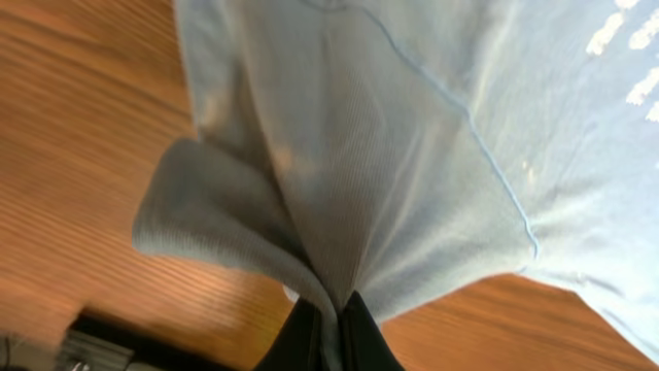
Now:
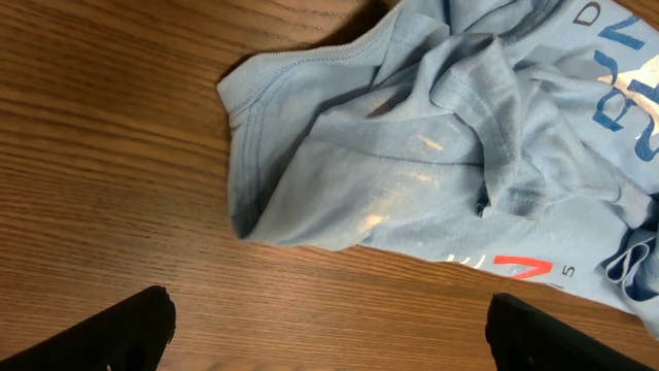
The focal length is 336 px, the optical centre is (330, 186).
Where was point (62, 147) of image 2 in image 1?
out of view
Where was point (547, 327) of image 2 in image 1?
on the gripper
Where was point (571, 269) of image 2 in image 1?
out of view
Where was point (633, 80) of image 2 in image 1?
out of view
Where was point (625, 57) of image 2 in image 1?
out of view
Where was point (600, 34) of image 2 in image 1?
out of view
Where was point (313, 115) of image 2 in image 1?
out of view
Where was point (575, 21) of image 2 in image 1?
out of view
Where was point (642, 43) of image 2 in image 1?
out of view
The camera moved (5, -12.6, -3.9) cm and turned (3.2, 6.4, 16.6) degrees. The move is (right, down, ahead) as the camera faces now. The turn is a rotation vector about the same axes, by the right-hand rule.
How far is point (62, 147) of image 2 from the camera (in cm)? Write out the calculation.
Match in image 1: out of view, so can't triangulate
Depth ≈ 17.0 cm
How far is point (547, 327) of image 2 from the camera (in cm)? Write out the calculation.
Match in image 1: it moves with the camera, so can't triangulate
Depth ≈ 7.1 cm
